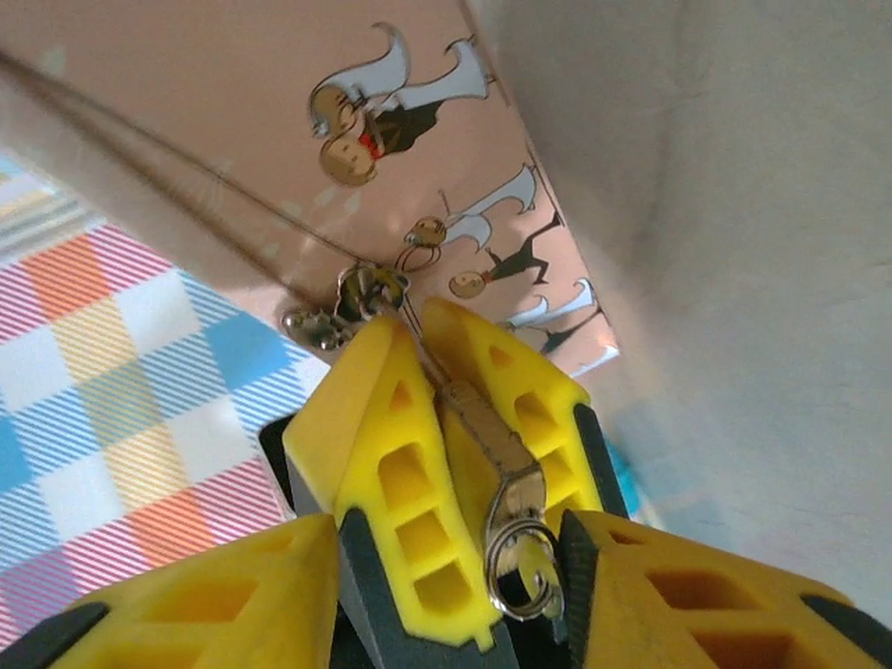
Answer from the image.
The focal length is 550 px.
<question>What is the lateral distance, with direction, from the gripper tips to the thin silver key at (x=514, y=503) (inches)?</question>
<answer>Probably 0.5in right.</answer>
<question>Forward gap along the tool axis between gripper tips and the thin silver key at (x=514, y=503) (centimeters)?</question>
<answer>Something like 0.5cm.</answer>
